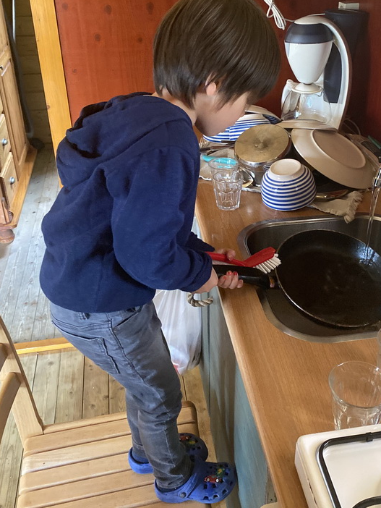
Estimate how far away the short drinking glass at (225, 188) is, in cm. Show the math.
Opposite edges: (227, 170), (227, 211)
Physical size ~ 10.1 cm
Size in the image = 211 - 170 = 41 px
Focal length ~ 540 px
Depth = focal length * physical size / size in the image = 540 * 10.1 / 41 = 133.0 cm
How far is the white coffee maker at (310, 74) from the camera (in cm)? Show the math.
Opposite edges: (319, 14), (314, 127)
Physical size ~ 32.1 cm
Size in the image = sqrt((319 - 314)**2 + (127 - 14)**2) = 113 px
Depth = focal length * physical size / size in the image = 540 * 32.1 / 113 = 153.4 cm
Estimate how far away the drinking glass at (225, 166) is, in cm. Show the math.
Opposite edges: (209, 168), (237, 162)
Physical size ~ 8.0 cm
Size in the image = sqrt((237 - 209)**2 + (168 - 162)**2) = 29 px
Depth = focal length * physical size / size in the image = 540 * 8.0 / 29 = 149.0 cm
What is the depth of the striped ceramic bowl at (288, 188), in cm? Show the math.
Opposite edges: (260, 186), (315, 186)
Physical size ~ 13.3 cm
Size in the image = 315 - 260 = 55 px
Depth = focal length * physical size / size in the image = 540 * 13.3 / 55 = 130.6 cm
